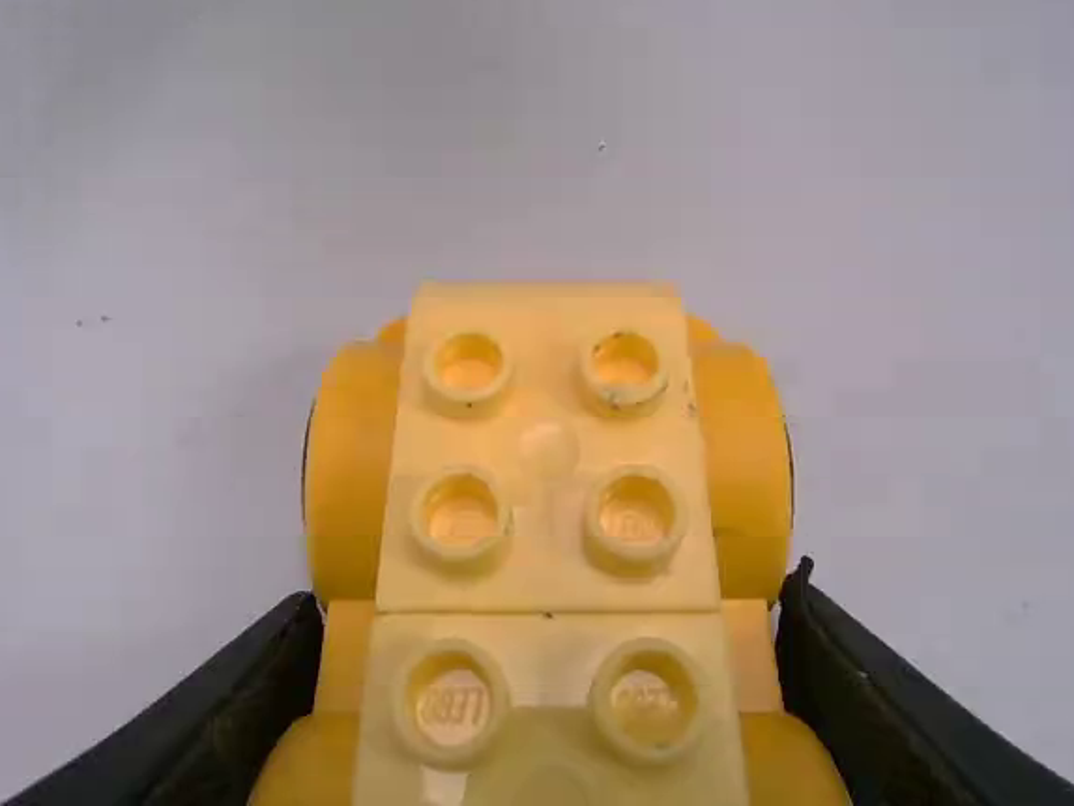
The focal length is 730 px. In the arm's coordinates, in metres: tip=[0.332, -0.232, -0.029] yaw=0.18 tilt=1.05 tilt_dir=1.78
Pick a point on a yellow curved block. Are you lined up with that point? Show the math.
Yellow curved block: at (749, 483)
Going straight down, the gripper lands at: (551, 629)
Offset right in the image: about 0.024 m
Offset up in the image: about 0.011 m
Image right, in the arm's axes = (cos(yaw), sin(yaw)) = (cos(0.18), sin(0.18)) = (0.984, 0.179)
Image up, in the arm's axes = (-sin(yaw), cos(yaw)) = (-0.179, 0.984)
Move = offset right * image right + offset up * image up = 0.024 * (0.984, 0.179) + 0.011 * (-0.179, 0.984) = (0.022, 0.015) m
New position = tip + move = (0.332, -0.232) + (0.022, 0.015) = (0.354, -0.217) m
Distance to move = sqrt(0.022^2 + 0.015^2) = 0.027 m
Lined up (within 0.02 m)? 0.027 >= 0.02, so no
